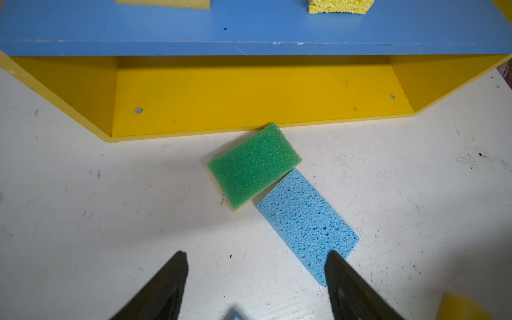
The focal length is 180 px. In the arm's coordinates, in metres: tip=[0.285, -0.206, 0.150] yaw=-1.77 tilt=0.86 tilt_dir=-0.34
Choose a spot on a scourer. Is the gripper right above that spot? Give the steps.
Scourer: at (313, 230)
Spot straight below the gripper: (236, 245)
Gap right in the picture ≈ 0.097 m
Gap up in the picture ≈ 0.014 m
Picture right, in the arm's axes = (cos(yaw), sin(yaw)) = (cos(-1.77), sin(-1.77)) = (-0.198, -0.980)
Picture up, in the arm's axes = (-sin(yaw), cos(yaw)) = (0.980, -0.198)
Move = gap right · picture right + gap up · picture up = 0.097 · (-0.198, -0.980) + 0.014 · (0.980, -0.198) = (-0.005, -0.098) m
Goal = tip + move = (0.285, -0.206) + (-0.005, -0.098) = (0.280, -0.304) m
Distance to move = √((-0.005)² + (-0.098)²) = 0.098 m
Lined up (within 0.02 m)? 0.098 ≥ 0.02, so no
